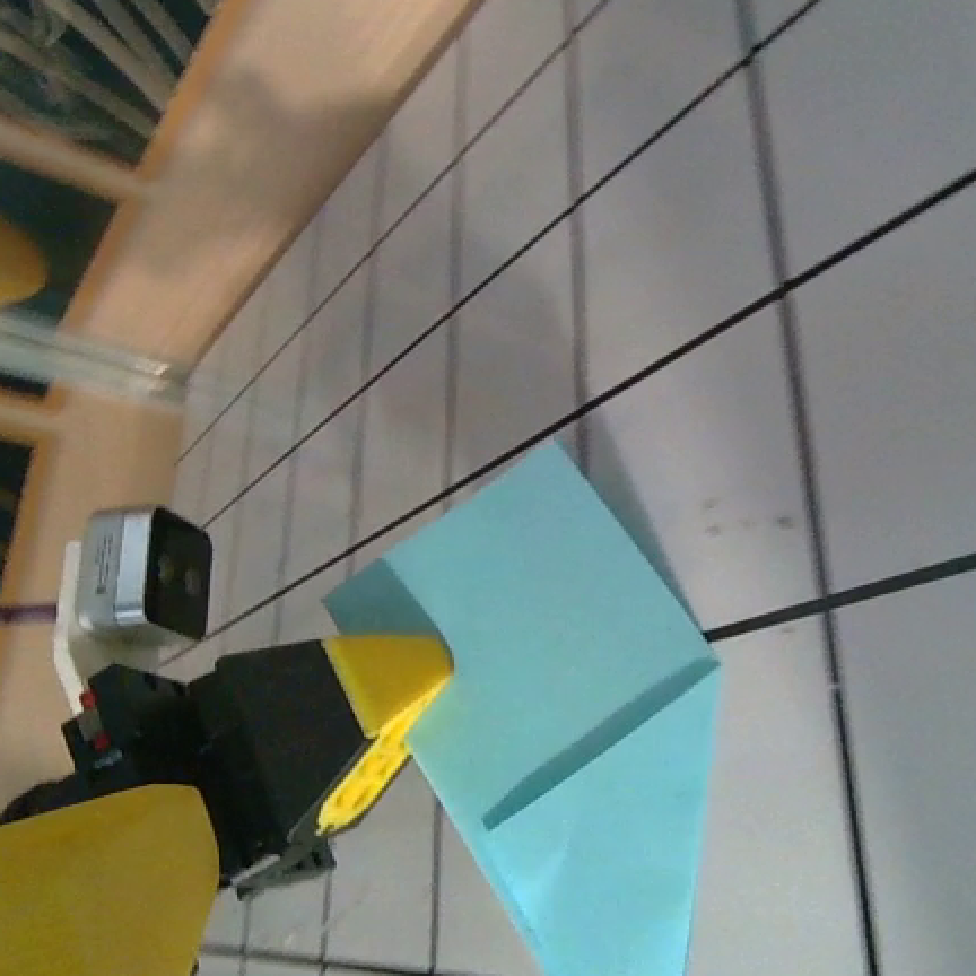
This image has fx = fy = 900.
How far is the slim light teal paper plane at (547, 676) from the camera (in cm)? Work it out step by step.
True size ≈ 15.0 cm
Endpoints: (450, 513), (691, 919)
Size in the image = √((691 − 450)² + (919 − 513)²) = 472 px
Distance = focal length × true size ÷ size in the image = 900 × 15.0 ÷ 472 = 28.6 cm
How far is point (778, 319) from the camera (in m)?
0.275
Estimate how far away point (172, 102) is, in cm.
60.8
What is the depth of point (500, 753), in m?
0.275
